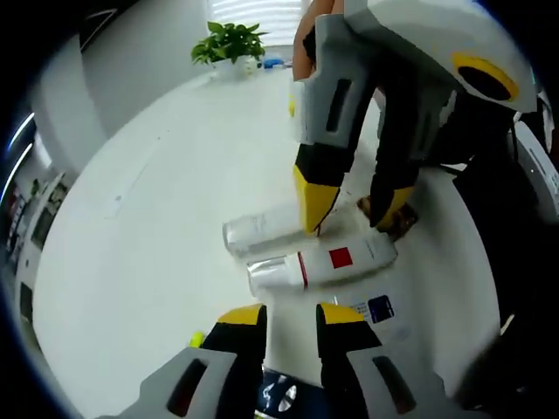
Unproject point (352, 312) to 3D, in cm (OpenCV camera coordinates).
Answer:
(3.4, 4.9, 8.7)

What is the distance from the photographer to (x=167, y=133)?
35.9 centimetres

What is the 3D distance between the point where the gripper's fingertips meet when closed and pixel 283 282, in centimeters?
0.8

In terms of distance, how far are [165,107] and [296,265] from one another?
0.870 metres

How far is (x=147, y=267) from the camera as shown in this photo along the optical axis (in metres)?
0.159

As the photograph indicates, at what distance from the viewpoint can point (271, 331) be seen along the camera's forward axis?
0.419ft

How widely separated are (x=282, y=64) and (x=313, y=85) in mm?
1234

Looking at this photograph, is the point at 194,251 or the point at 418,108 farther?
the point at 194,251

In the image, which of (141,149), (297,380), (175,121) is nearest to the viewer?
(297,380)

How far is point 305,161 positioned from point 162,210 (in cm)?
20.9

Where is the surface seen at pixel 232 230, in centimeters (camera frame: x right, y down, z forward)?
(-4.7, 0.8, 15.3)

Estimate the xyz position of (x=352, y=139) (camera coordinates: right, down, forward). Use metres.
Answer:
(0.031, -0.039, 0.079)

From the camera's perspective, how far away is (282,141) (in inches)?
10.87

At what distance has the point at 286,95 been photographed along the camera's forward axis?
43.4 centimetres

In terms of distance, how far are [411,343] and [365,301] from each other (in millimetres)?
64

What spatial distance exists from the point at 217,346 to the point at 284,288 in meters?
0.071

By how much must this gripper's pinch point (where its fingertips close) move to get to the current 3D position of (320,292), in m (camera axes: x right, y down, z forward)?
(0.029, 0.009, 0.020)

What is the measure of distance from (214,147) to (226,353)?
0.996 feet

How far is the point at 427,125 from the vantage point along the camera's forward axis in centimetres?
7.4

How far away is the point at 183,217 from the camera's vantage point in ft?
0.643

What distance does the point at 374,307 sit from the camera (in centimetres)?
13.2

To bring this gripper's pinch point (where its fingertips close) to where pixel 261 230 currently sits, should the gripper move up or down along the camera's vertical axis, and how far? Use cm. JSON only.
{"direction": "up", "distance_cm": 4.3}

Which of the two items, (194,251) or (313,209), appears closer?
(313,209)

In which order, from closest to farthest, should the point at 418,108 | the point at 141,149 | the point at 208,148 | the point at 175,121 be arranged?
1. the point at 418,108
2. the point at 208,148
3. the point at 141,149
4. the point at 175,121

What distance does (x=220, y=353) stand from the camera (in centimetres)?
6.3

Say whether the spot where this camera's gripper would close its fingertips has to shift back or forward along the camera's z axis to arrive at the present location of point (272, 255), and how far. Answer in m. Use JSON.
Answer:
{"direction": "forward", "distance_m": 0.042}

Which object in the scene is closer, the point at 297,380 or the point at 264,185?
the point at 297,380
